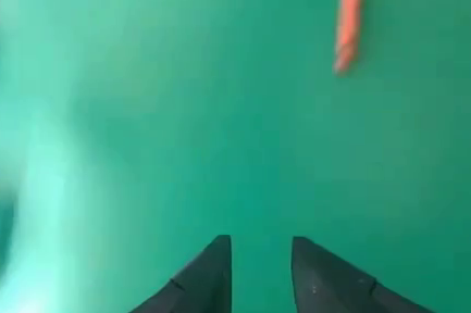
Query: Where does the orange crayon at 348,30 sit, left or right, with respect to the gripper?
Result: right
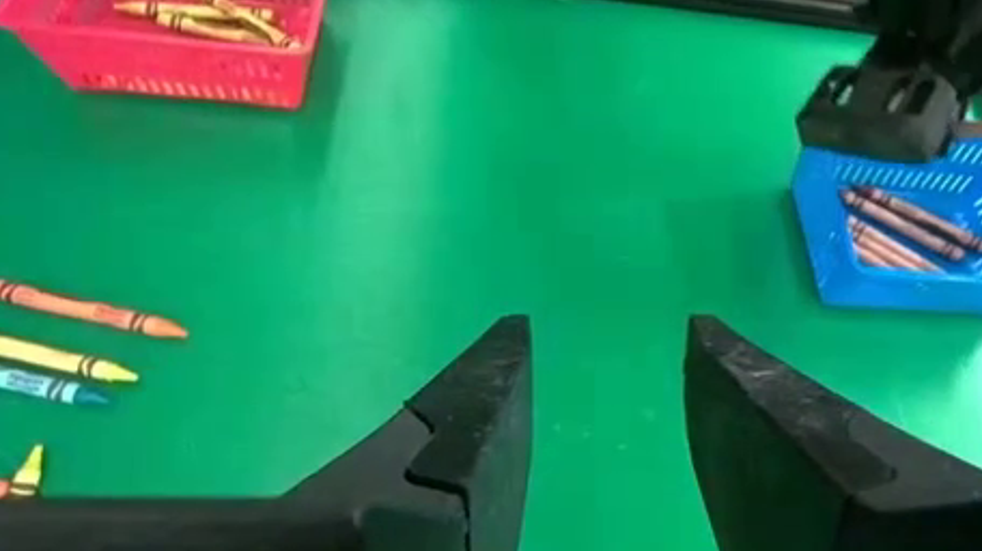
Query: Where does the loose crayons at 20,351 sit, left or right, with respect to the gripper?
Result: left
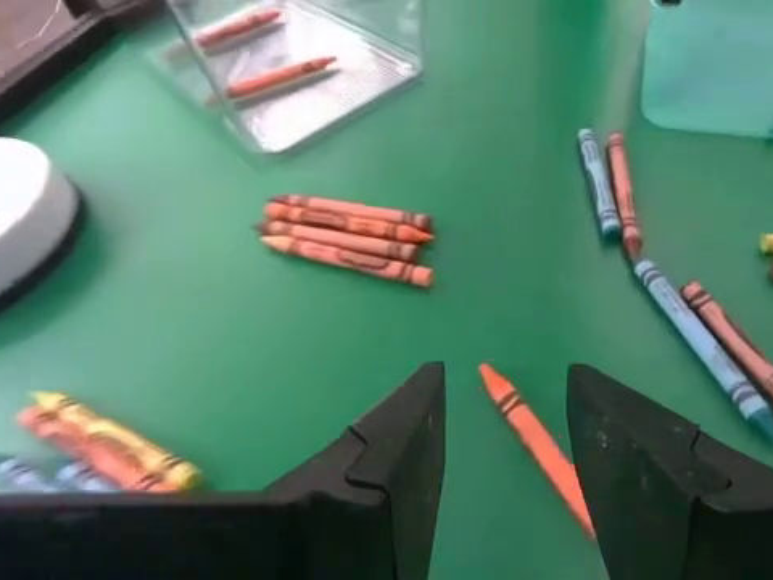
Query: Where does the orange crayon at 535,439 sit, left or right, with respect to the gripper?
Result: right
